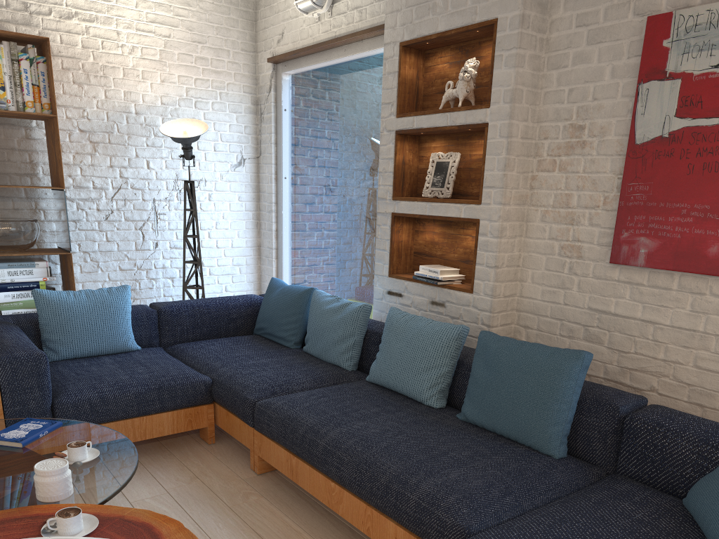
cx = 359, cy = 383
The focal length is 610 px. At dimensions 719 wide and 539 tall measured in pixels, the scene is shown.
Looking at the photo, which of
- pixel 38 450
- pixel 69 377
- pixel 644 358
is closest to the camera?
pixel 38 450

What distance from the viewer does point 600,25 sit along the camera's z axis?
8.43 ft

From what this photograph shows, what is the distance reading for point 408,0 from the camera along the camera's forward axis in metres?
3.19

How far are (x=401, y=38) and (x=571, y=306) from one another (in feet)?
5.61

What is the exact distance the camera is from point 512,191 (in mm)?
2920

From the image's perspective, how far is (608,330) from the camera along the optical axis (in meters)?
2.76

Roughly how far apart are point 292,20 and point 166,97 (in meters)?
1.06

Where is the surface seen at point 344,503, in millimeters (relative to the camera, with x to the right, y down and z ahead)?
(-61, 481, 2455)

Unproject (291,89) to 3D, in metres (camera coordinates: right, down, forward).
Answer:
(-0.52, -2.24, 4.66)

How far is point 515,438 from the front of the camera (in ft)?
8.05

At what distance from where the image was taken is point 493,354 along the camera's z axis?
2.57 meters

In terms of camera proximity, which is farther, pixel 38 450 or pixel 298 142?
pixel 298 142

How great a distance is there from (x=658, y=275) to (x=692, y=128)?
564mm

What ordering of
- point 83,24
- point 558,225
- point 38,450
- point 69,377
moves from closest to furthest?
point 38,450 < point 558,225 < point 69,377 < point 83,24

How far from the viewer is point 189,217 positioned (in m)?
4.49

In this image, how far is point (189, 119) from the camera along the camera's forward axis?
4.31 meters

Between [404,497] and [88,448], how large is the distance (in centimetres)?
119

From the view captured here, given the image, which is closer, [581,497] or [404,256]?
[581,497]

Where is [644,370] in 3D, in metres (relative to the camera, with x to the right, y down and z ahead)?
(1.23, -0.05, 2.65)

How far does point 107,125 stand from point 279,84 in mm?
1303

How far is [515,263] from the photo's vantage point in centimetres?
307

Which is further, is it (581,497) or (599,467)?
(599,467)

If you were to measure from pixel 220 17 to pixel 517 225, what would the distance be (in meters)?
3.09
